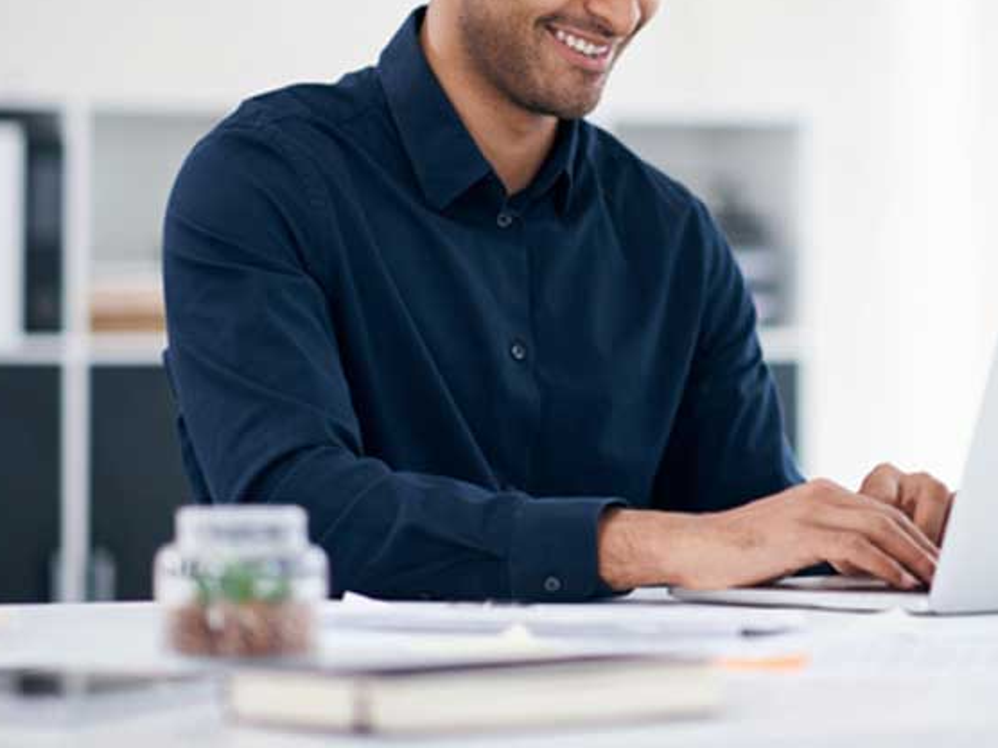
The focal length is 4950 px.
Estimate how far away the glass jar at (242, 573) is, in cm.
259.8
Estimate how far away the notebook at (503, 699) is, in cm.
244.3
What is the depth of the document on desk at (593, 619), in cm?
286.3
